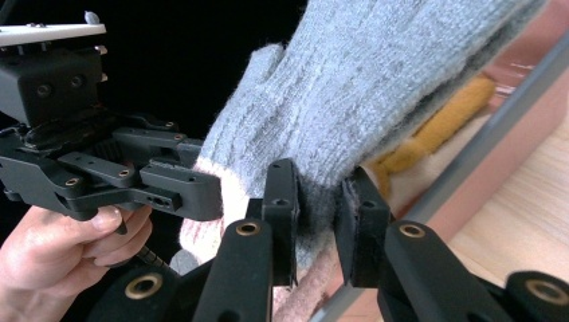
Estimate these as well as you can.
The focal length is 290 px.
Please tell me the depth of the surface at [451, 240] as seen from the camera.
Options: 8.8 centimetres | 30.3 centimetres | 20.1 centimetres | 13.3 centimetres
20.1 centimetres

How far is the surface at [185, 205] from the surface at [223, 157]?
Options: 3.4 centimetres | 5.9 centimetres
3.4 centimetres

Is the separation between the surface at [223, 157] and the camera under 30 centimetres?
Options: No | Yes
Yes

